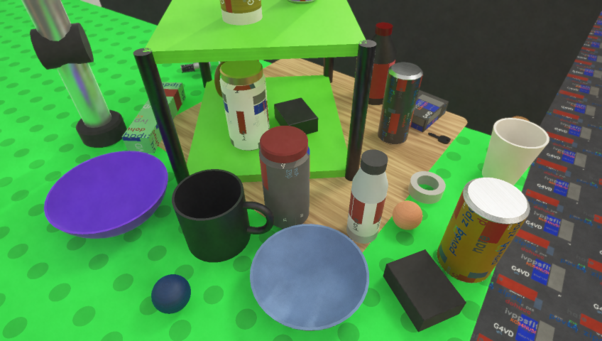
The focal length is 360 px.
In this image, the depth of the bottle at <368, 197> is roughly 0.425 metres.
The straight-line distance between the bottle at <368, 197> and the box at <146, 124> is 0.419 metres.
The box at <146, 124> lies at roughly 0.630 metres from the camera.
The nearer to the camera, of pixel <253, 307> and the key at <441, 138>, is pixel <253, 307>.
Measured from the camera, the closer of the ball at <407, 215> and pixel <241, 160> is the ball at <407, 215>.
Relative to the camera, pixel <397, 262> sits at a depth of 0.431 metres.
Comparing pixel <386, 2> with pixel <79, 274>, the nearer to the camera is pixel <79, 274>.
From where the picture was taken, pixel <265, 128> is about 0.591 metres away.
